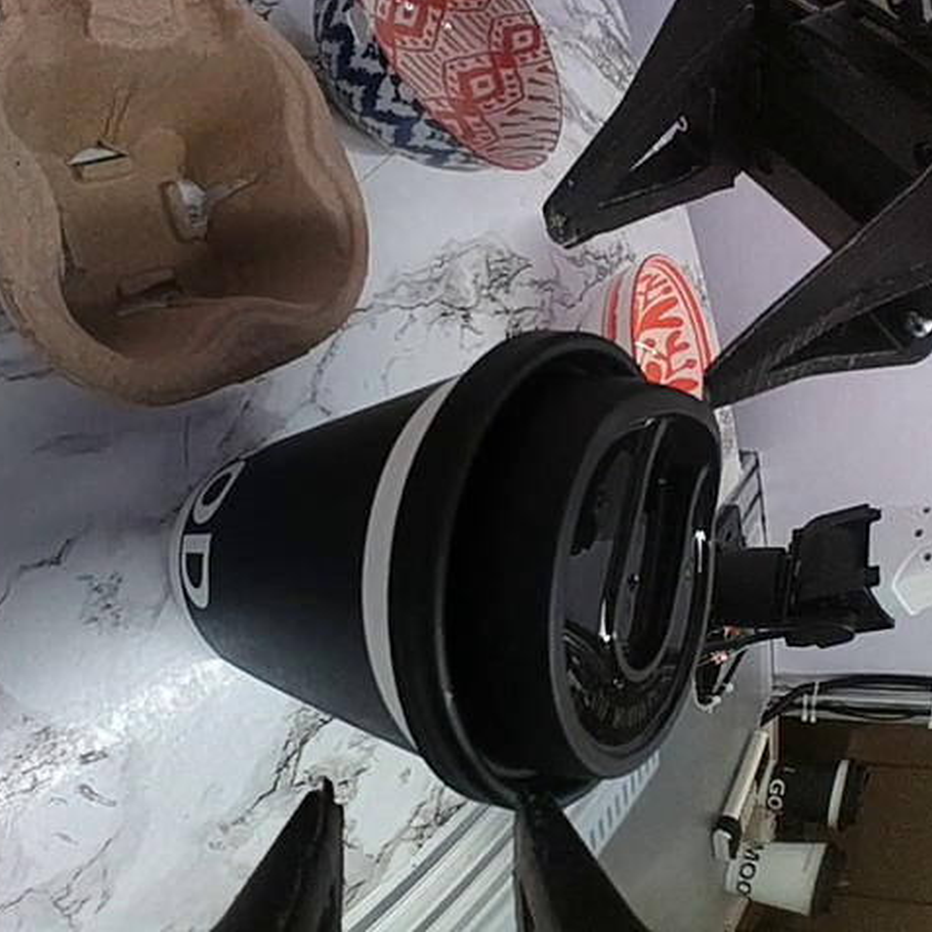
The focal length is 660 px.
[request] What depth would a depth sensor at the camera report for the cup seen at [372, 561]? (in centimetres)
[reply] 9.9cm.
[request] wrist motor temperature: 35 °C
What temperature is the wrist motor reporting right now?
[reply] The wrist motor is reporting 35 °C.
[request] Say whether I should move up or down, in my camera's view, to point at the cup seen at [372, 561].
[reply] Up.
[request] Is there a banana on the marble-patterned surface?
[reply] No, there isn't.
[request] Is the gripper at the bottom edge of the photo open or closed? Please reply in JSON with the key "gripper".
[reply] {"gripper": "open"}
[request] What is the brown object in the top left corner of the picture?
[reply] A molded cardboard cup carrier
